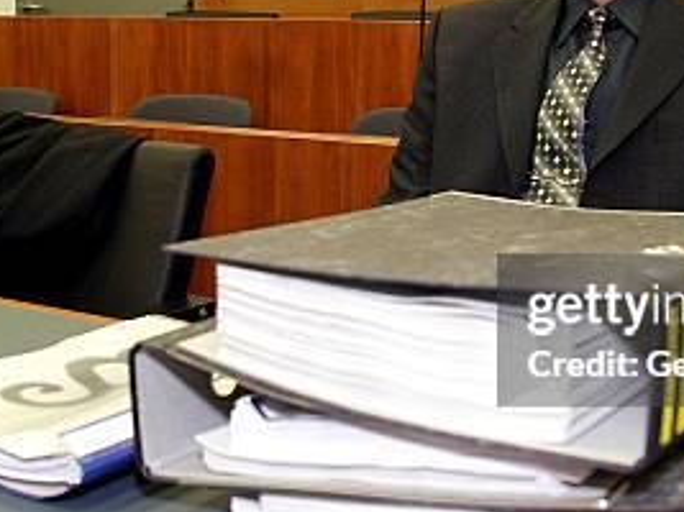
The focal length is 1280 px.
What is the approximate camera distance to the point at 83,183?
1.75m

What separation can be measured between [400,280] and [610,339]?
11 centimetres

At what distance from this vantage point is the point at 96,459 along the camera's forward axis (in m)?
0.82

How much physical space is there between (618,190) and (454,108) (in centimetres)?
29

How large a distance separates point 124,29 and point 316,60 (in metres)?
0.74

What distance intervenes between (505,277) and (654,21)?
1317 mm

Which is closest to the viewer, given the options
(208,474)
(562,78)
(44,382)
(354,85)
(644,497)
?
(644,497)

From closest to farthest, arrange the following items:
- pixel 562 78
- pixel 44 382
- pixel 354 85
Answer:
pixel 44 382, pixel 562 78, pixel 354 85

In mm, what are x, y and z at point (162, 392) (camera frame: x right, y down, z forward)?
(-105, 80, 763)

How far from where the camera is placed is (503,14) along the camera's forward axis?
77.8 inches

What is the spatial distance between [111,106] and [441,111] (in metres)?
2.53

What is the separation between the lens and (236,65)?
3.98m

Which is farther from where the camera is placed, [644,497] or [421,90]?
[421,90]

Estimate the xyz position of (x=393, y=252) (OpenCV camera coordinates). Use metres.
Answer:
(0.03, 0.00, 0.69)

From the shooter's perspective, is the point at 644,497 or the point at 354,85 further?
the point at 354,85

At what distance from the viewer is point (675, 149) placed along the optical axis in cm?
176

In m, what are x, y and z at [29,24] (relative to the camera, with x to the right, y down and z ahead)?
(-1.07, -0.80, 4.36)

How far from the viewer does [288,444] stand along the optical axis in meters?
0.71

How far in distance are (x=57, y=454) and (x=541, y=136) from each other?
117cm

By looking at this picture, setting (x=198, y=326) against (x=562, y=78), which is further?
(x=562, y=78)

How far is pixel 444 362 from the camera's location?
0.64 metres

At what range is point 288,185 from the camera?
282 cm

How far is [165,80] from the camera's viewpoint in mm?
4108
